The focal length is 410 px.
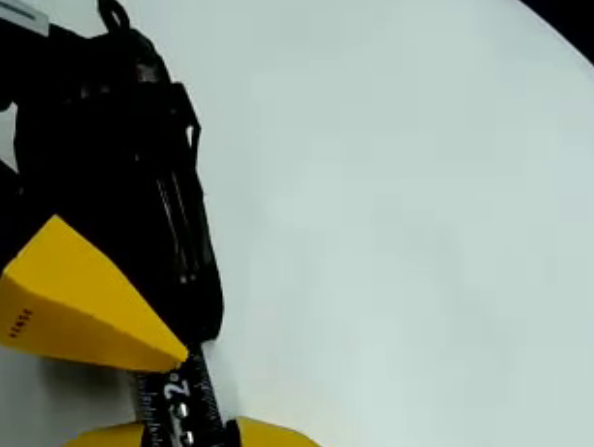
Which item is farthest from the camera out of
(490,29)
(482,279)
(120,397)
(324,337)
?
(490,29)

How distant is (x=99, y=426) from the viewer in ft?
0.397

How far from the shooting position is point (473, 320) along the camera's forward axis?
0.160m

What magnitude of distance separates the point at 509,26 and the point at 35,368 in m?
0.419

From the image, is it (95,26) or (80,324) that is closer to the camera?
(80,324)

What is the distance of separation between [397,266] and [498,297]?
5.1 centimetres

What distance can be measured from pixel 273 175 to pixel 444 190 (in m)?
0.084

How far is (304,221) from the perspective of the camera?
0.576ft

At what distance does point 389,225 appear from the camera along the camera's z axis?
18.0 centimetres

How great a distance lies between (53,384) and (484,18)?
0.398 metres

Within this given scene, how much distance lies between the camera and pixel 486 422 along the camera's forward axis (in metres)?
0.138

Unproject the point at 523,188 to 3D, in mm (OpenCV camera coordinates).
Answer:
(127, -18, 202)

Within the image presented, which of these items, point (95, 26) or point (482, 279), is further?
point (95, 26)

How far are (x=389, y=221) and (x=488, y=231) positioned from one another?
5.3 cm

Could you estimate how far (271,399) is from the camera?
136 millimetres

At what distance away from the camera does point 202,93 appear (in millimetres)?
211

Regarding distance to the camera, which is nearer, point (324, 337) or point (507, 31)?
point (324, 337)

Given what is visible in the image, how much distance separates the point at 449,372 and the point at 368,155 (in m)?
0.107

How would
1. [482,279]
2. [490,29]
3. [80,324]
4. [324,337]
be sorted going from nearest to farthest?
[80,324] → [324,337] → [482,279] → [490,29]

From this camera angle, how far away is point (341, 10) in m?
0.276

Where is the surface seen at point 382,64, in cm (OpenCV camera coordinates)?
(5.8, -9.7, 24.2)

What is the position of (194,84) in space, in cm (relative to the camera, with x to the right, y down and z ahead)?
(-5.5, -7.8, 21.5)

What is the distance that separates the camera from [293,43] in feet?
0.802
